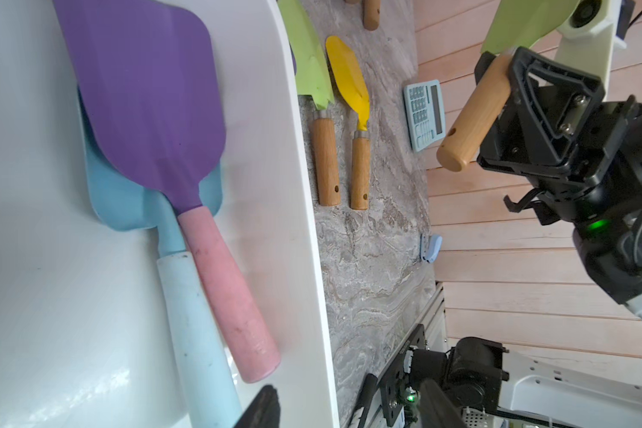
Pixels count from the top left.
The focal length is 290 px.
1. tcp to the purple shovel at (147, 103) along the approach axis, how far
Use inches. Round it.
4
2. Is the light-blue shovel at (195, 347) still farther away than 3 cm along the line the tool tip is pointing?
yes
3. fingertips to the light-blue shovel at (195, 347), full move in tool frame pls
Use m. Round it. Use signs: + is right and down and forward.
-0.08, 0.03, 0.04
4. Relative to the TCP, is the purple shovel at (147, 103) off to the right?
no
